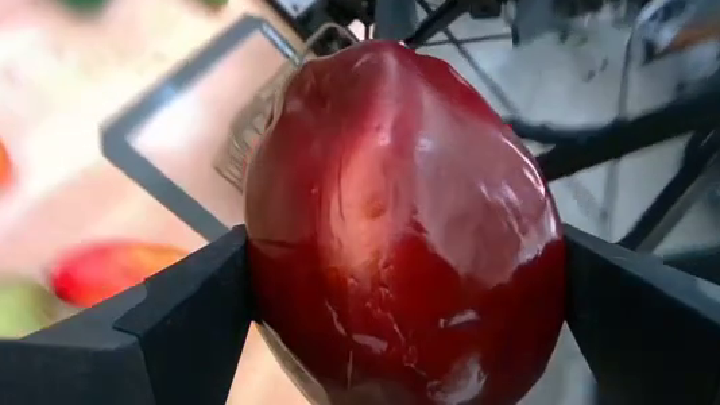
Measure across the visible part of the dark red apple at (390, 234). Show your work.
Real size ≈ 6.4 cm
Edges: (251, 269), (550, 195)
Apparent size = √((550 − 251)² + (269 − 195)²) = 308 px
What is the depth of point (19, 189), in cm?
38.5
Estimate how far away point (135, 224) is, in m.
0.433
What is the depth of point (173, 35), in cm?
52.1
